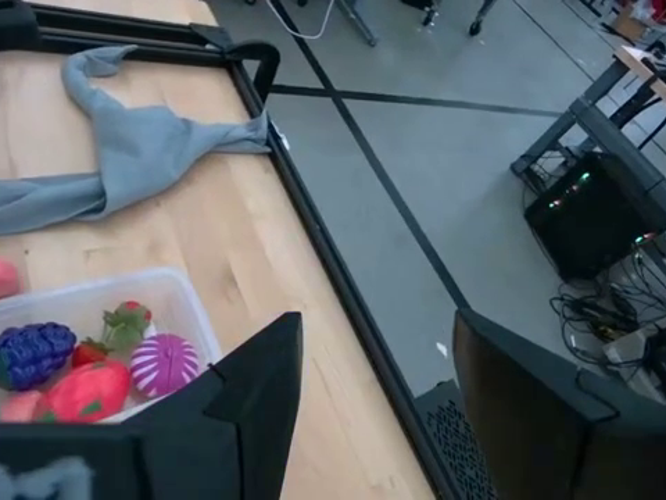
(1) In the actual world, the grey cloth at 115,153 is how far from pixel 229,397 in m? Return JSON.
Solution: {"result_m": 0.489}
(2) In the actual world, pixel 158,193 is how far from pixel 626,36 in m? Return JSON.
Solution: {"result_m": 6.499}
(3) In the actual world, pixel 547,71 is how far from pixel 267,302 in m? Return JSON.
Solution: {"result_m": 4.428}
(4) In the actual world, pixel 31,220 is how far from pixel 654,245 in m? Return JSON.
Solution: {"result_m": 2.546}
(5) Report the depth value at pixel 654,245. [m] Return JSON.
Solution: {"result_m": 2.170}
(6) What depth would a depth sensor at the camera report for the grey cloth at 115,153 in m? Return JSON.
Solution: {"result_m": 0.482}
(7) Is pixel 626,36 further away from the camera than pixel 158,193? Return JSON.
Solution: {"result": true}
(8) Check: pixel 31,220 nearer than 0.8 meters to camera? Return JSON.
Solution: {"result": true}
